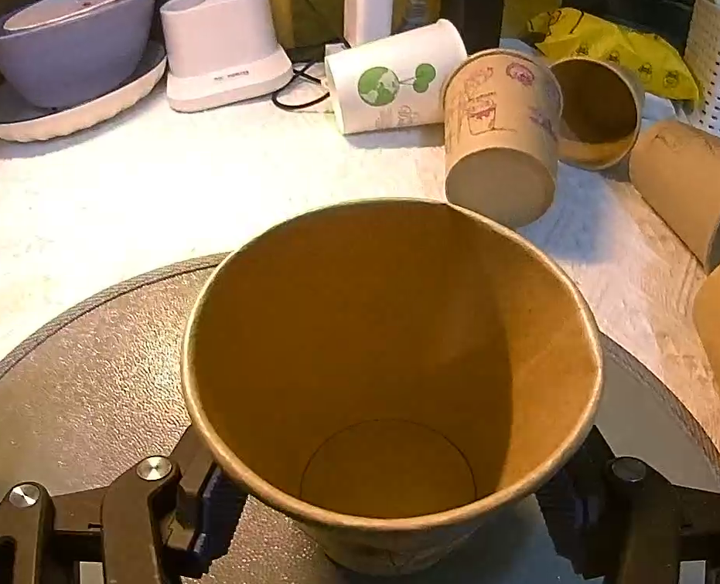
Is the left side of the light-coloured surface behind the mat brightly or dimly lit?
It is brightly lit, looking almost washed out.

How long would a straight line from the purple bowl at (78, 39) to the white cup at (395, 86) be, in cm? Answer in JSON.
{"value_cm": 23.5}

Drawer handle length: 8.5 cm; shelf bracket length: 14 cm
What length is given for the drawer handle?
The drawer handle's length is given as 8.5 cm.

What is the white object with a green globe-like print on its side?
It is a paper cup lying on its side.

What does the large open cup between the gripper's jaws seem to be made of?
Brown paper or card

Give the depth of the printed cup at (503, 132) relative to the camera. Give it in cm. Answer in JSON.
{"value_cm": 20.6}

